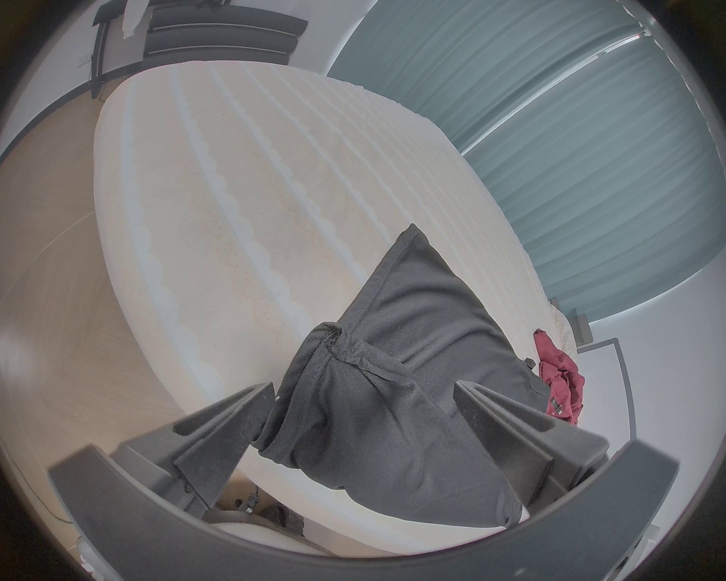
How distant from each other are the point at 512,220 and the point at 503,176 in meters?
0.348

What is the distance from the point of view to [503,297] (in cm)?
43.6

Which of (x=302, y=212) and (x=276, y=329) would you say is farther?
(x=302, y=212)

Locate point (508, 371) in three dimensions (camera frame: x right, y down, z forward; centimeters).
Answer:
(28.6, 15.9, 31.3)

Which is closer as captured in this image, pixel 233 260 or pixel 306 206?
pixel 233 260

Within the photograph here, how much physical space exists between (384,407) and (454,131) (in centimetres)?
180.1

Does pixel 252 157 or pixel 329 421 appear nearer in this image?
pixel 329 421

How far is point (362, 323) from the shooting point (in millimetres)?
177

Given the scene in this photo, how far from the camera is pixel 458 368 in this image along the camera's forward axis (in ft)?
0.746

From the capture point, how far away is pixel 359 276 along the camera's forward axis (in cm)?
19.7

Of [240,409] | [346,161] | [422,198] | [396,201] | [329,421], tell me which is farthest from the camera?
[422,198]

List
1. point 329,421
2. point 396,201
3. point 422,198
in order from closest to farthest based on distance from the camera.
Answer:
point 329,421, point 396,201, point 422,198

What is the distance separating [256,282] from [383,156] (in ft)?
1.155

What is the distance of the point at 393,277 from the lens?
219mm

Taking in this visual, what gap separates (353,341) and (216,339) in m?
0.103

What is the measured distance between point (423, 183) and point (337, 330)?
1.282ft

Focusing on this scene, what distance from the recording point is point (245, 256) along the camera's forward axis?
0.140 metres

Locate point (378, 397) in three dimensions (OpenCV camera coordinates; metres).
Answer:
(0.014, 0.091, 0.155)

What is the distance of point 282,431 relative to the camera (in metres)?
0.106

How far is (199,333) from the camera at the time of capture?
105mm

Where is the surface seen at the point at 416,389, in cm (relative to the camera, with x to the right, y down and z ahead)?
(5.1, 9.4, 17.1)

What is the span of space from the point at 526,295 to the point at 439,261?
63.7 centimetres

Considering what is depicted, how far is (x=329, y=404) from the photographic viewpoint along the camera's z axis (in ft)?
0.434
